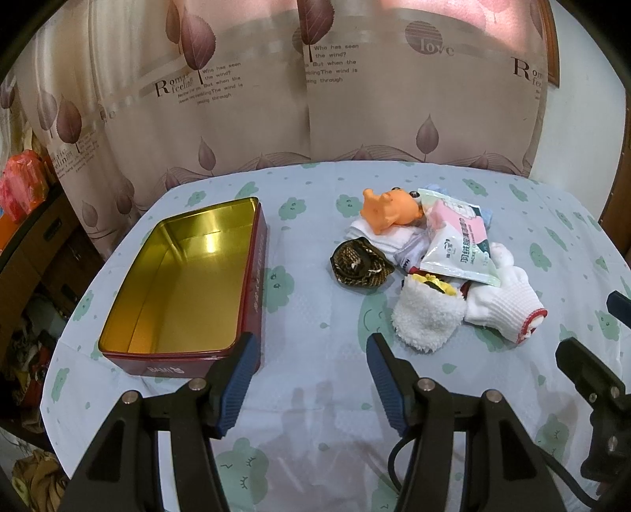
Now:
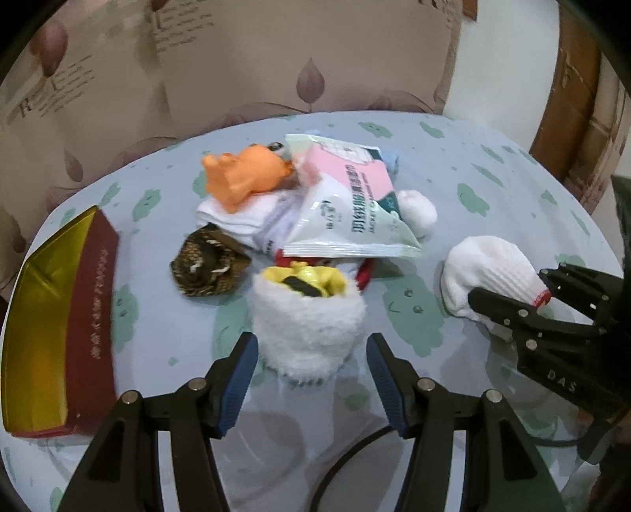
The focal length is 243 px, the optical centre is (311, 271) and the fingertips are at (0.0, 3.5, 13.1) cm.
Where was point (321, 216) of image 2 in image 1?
[444, 248]
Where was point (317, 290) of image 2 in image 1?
[443, 291]
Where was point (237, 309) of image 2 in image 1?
[378, 300]
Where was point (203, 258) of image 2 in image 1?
[360, 260]
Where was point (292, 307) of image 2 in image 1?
[431, 297]
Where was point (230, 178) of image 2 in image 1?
[386, 211]
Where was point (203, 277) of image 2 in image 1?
[359, 273]
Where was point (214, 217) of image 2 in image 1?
[365, 234]
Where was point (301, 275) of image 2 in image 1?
[433, 281]
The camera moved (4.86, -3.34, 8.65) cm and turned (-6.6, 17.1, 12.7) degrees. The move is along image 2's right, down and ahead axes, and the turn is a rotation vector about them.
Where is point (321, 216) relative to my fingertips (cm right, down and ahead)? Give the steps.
In image 1: (444, 248)
Lens distortion: too large to triangulate
Depth by eye: about 14.6 cm
Right of the camera = (x - centre x) * depth / focal length = (321 - 311) * 14.6 / 243 = 0.6 cm
Down from the camera = (y - centre y) * depth / focal length = (216 - 271) * 14.6 / 243 = -3.3 cm
Offset = (right, down, depth) - fingertips = (0.6, -3.3, 14.6) - (0.0, 3.5, 13.1) = (0.6, -6.8, 1.5) cm
Between the fingers? no
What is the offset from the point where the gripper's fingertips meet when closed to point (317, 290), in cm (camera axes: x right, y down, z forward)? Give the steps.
In image 1: (443, 291)
Lens distortion: large, but it mostly cancels out here
Corrected for the turn = (443, 291) rotated by (6.6, -17.1, -12.7) degrees = (359, 243)
Shift in y = 243 - 290 = -47 px
Pixels from centre = 243 - 271 = -28 px
Depth = (focal length * move down - pixels from centre * move ahead) / shift = (243 * (-3.34) - (-28) * 8.65) / (-47) = (-811.62 - (-242.2)) / (-47) = -569.42 / (-47) = 12.1 cm
Right of the camera = (x - centre x) * depth / focal length = (317 - 311) * 12.1 / 243 = 0.3 cm
Down from the camera = (y - centre y) * depth / focal length = (290 - 271) * 12.1 / 243 = 0.9 cm
Offset = (right, down, depth) - fingertips = (0.3, 0.9, 12.1) - (0.0, 3.5, 13.1) = (0.3, -2.6, -1.0) cm
Between the fingers? no
